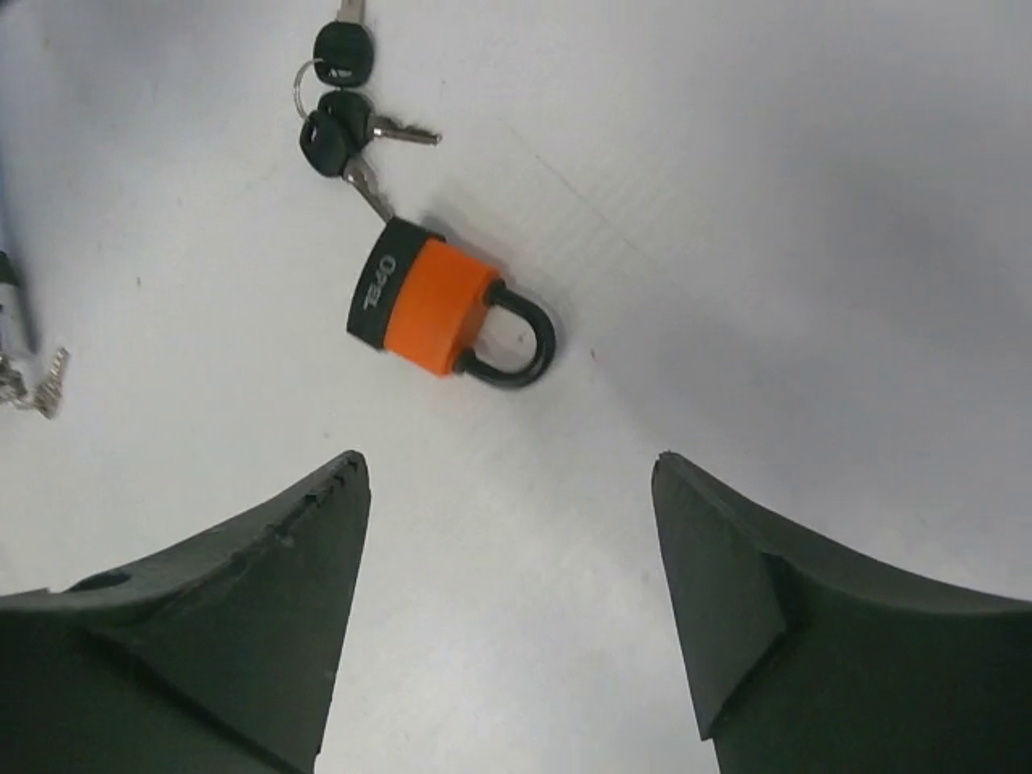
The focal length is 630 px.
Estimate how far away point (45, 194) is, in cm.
33.1
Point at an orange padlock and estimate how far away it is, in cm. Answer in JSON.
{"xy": [424, 299], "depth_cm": 20.8}
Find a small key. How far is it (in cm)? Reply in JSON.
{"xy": [342, 52], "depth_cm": 23.2}
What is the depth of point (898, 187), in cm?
16.9
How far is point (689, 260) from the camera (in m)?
0.194
